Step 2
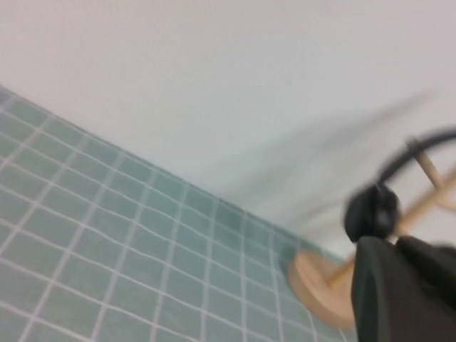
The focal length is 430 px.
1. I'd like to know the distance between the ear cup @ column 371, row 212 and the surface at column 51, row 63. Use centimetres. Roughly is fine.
43
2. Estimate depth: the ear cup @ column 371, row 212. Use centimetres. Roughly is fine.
47
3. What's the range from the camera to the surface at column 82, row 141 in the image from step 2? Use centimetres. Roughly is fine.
59
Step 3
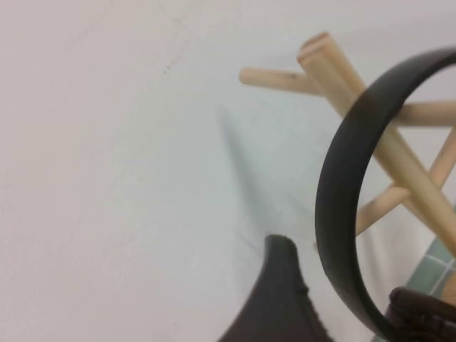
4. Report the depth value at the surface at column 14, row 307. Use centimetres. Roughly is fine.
29
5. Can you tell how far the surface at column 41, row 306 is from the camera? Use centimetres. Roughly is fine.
30
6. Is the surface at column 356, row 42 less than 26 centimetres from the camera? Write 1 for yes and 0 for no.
0
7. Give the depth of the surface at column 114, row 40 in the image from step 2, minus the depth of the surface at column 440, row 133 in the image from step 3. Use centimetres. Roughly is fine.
7
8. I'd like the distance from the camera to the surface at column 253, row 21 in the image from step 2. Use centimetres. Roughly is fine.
52
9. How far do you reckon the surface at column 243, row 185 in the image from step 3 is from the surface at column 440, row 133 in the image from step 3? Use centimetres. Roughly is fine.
24
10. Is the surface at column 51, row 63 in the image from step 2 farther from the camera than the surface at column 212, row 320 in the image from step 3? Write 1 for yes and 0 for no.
1
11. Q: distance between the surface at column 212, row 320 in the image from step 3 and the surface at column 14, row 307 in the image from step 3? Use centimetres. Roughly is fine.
15
